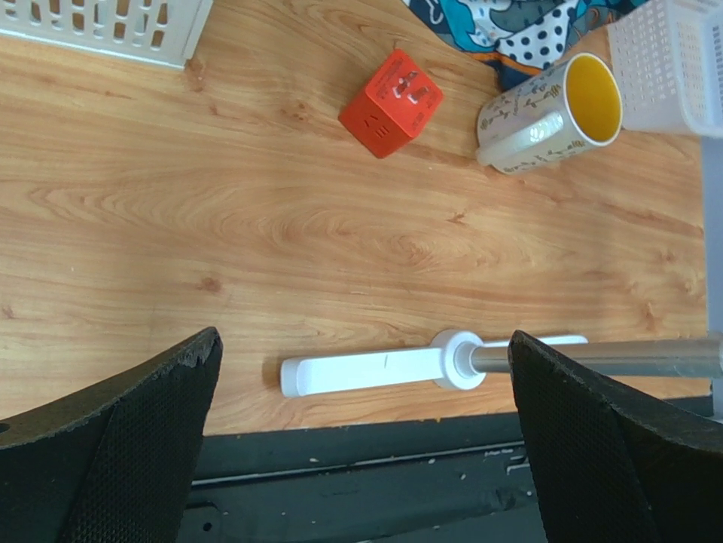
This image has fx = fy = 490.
(1) how far away is point x=144, y=424 from the camera in this shot
Measure in cm. Just the number.
Solution: 9.6
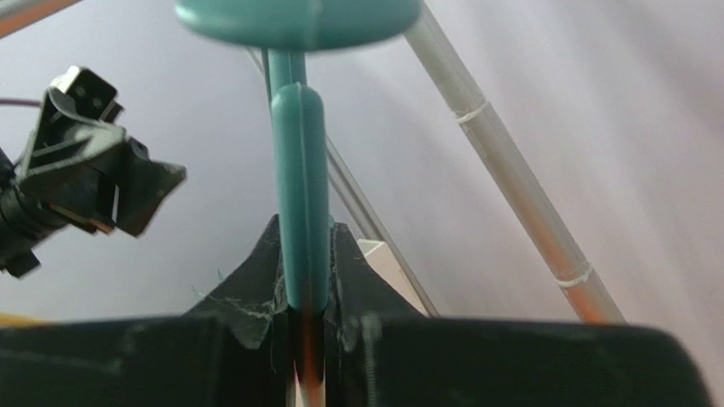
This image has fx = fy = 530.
(2) how far away is point x=7, y=210 from the camera in this shot
Measure in cm. Just the number.
Solution: 40.6
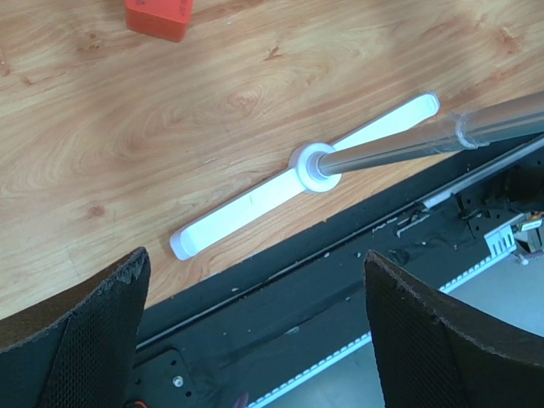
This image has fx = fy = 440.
(3) how far away is point x=9, y=37 from the camera in this shot
Measure in cm. Just the number.
Solution: 41.5
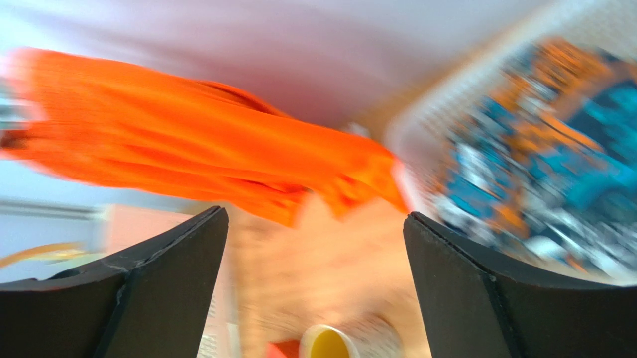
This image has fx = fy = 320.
(4) how far away is point x=590, y=170 from the camera in this shot
Measure in cm. Just the number.
Solution: 27.4
